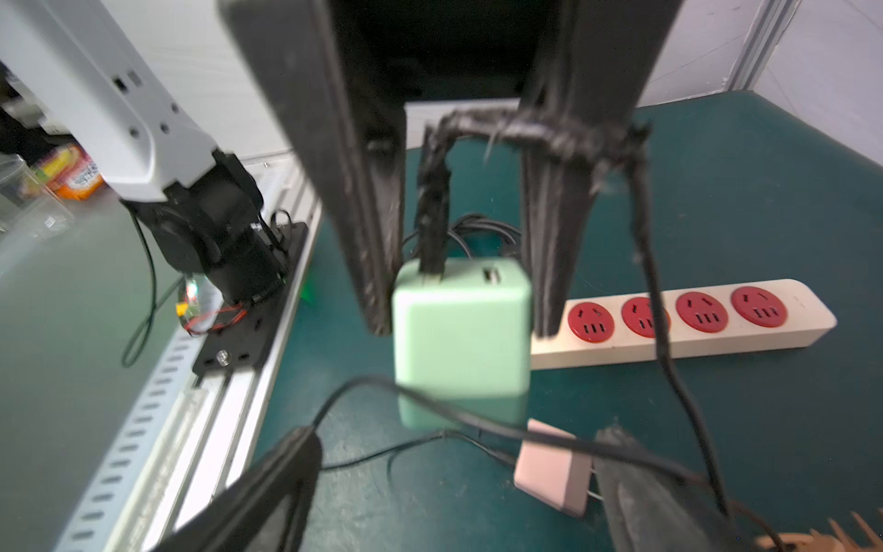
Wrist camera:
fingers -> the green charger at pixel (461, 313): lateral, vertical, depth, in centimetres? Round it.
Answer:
0 cm right; 4 cm up; 0 cm forward
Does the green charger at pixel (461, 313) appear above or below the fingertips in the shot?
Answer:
above
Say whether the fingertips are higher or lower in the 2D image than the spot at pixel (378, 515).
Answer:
higher
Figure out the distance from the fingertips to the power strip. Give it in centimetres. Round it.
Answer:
32 cm
